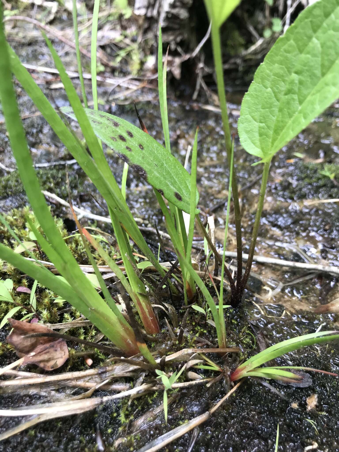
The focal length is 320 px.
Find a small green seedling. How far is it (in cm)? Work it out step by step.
Location: (168, 385)
Edge pixels: (166, 422), (184, 364)
Apparent size = sqrt((184 - 166)^2 + (422 - 364)^2) = 61 px
True size: about 2.3 cm
Depth = focal length * true size / apparent size = 320 * 2.3 / 61 = 12.1 cm
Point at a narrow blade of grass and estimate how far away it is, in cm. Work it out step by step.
Location: (83, 158)
Edge pixels: (7, 48), (175, 292)
Apparent size = sqrt((175 - 7)^2 + (292 - 48)^2) = 296 px
True size: about 10.4 cm
Depth = focal length * true size / apparent size = 320 * 10.4 / 296 = 11.2 cm
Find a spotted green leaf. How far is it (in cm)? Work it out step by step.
Location: (143, 155)
Edge pixels: (66, 106), (197, 211)
Apparent size = sqrt((197 - 66)^2 + (211 - 106)^2) = 168 px
True size: about 6.2 cm
Depth = focal length * true size / apparent size = 320 * 6.2 / 168 = 11.8 cm
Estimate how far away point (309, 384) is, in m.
0.14
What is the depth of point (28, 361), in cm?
13.3
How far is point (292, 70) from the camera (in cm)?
10.9
